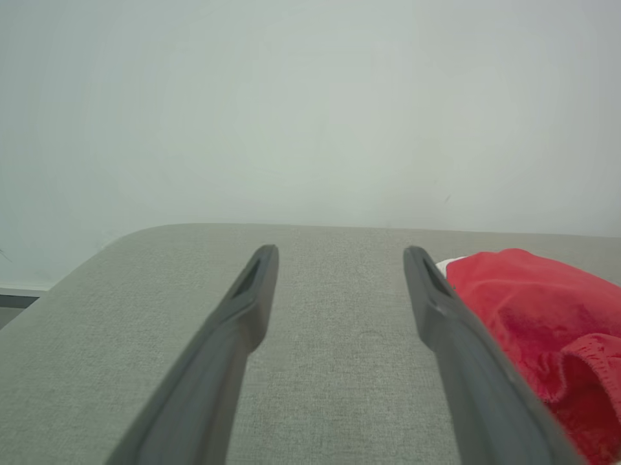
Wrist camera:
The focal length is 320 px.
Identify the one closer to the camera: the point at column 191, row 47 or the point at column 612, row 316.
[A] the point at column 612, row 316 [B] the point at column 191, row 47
A
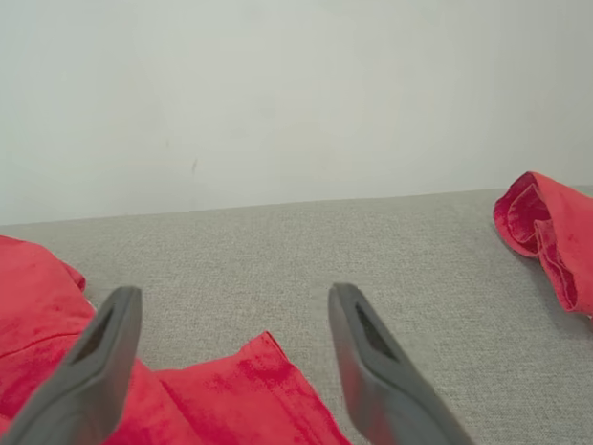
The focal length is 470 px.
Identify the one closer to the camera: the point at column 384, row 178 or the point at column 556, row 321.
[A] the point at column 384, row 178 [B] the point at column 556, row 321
B
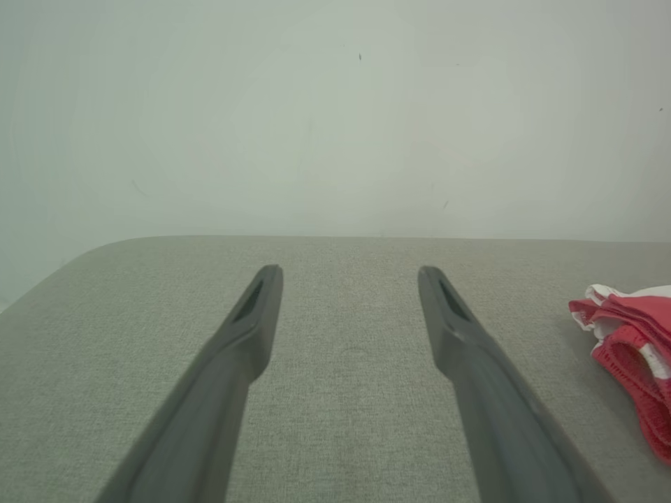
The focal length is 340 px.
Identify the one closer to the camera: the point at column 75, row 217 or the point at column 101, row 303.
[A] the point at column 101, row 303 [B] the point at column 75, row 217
A
